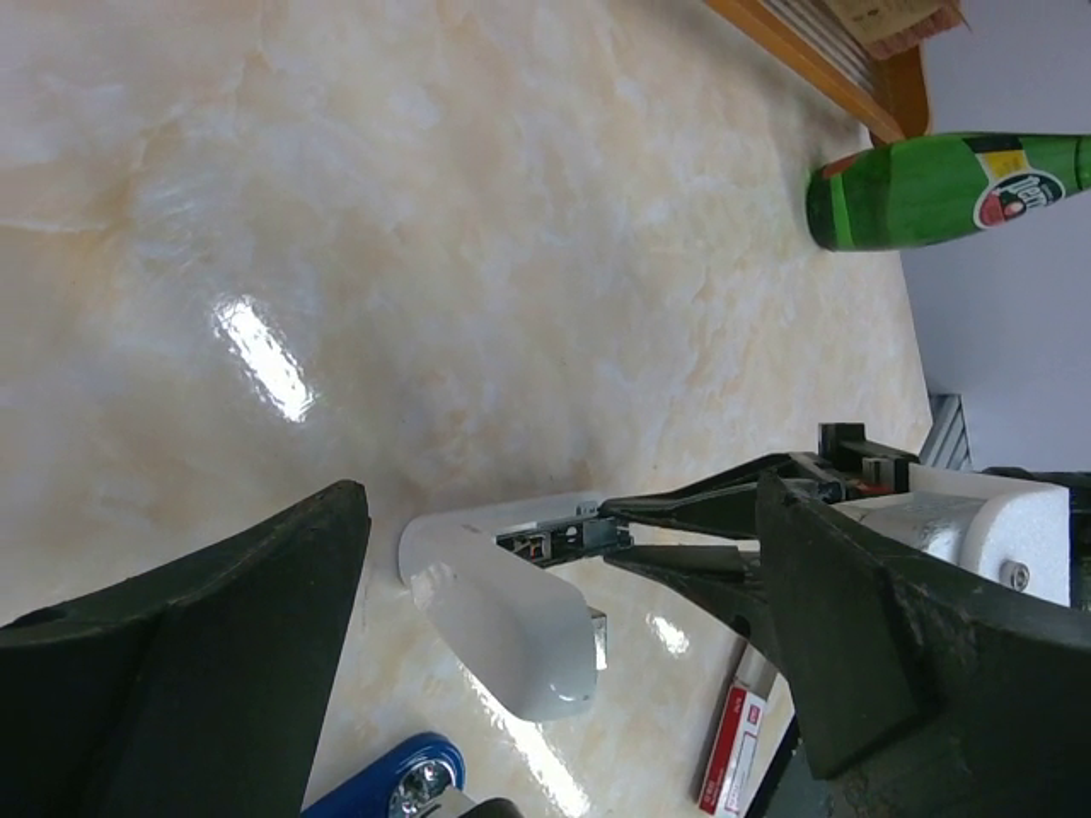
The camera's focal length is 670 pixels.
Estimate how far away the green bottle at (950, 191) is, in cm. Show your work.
Real span ≈ 6.2 cm
Endpoints: (939, 135), (959, 235)
Span in the image = √((959 − 939)² + (235 − 135)²) = 102 px
Depth = focal length × real span / span in the image = 670 × 6.2 / 102 = 40.7 cm
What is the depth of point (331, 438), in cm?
22.0
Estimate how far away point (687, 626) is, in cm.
36.8
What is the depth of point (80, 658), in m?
0.062
